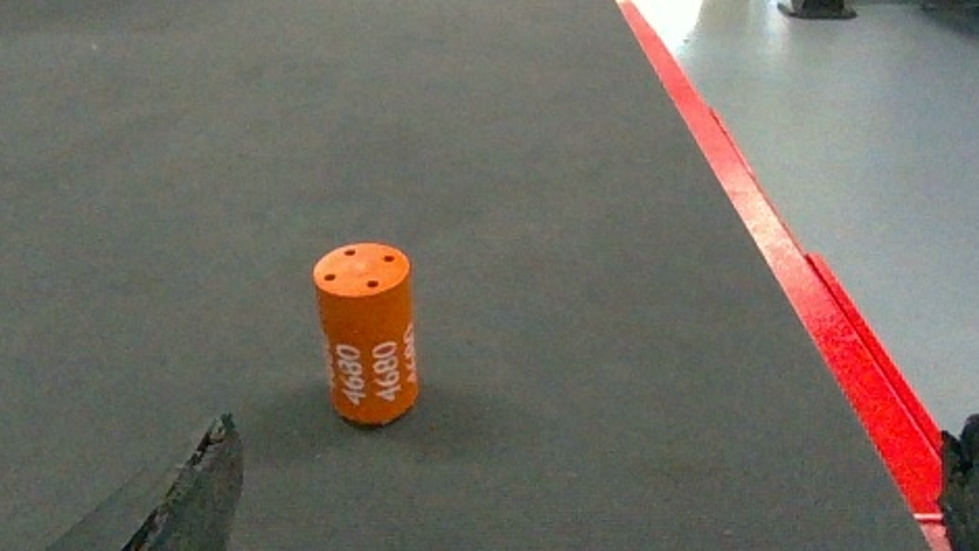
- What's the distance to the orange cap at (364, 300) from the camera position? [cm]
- Around 36.7cm.
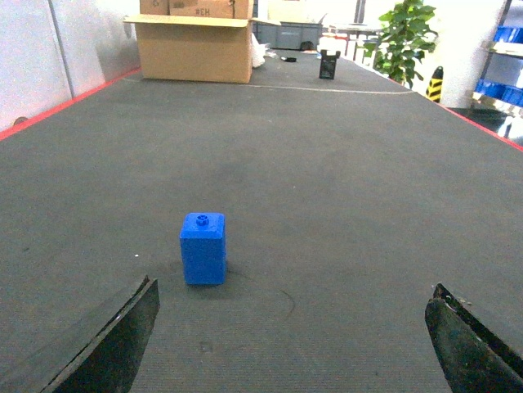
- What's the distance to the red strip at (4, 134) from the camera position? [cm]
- Around 80.1cm.
